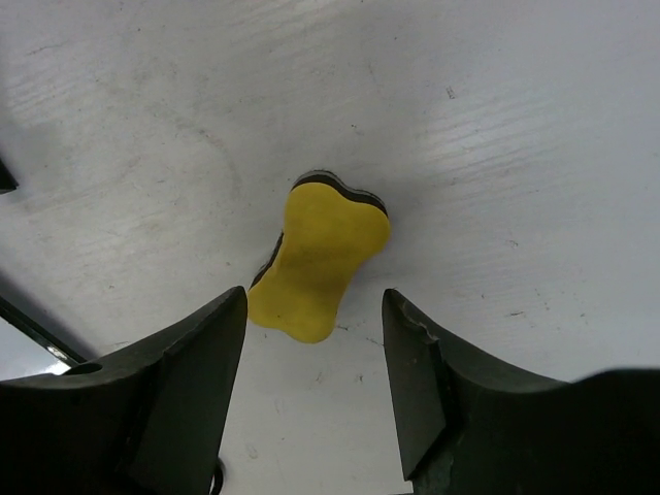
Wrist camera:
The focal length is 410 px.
how far the yellow eraser @ (320, 266) from gripper fingers
(A) 0.6 in
(B) 1.9 in
(C) 1.1 in
(D) 3.2 in
Answer: A
